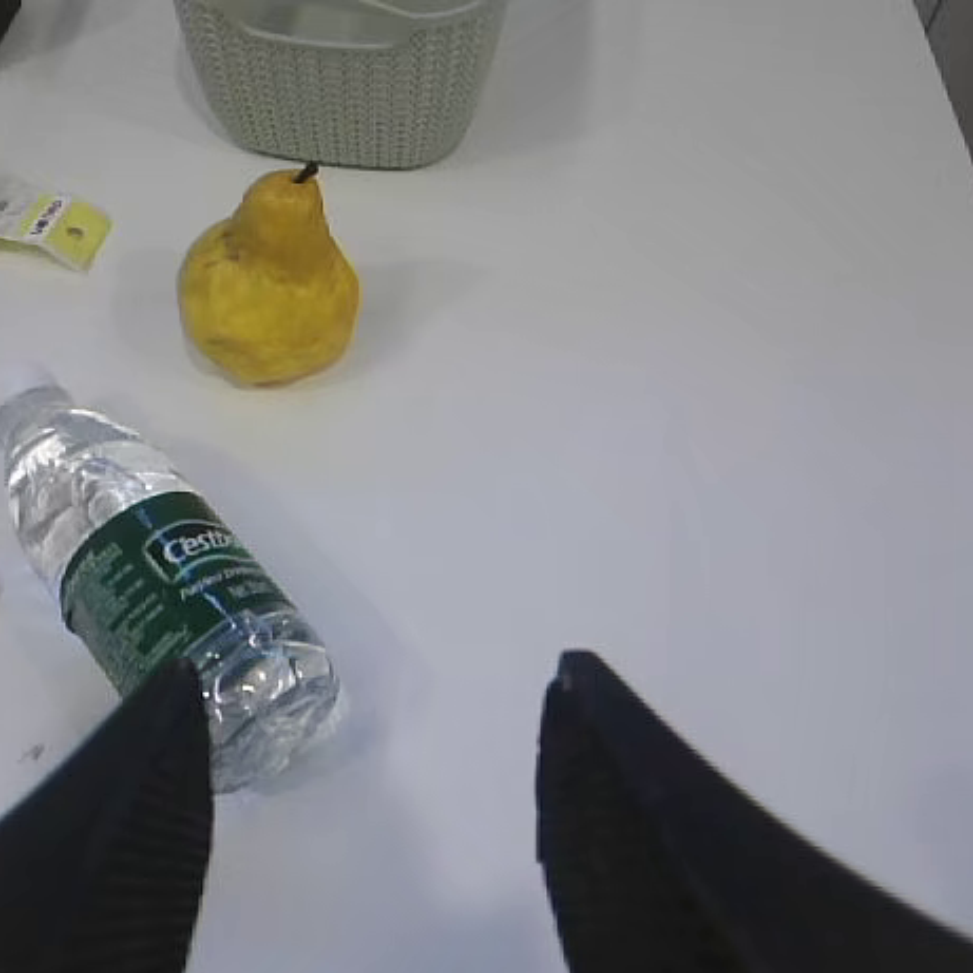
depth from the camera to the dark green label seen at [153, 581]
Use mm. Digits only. 320
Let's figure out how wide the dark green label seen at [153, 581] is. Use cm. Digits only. 5.8
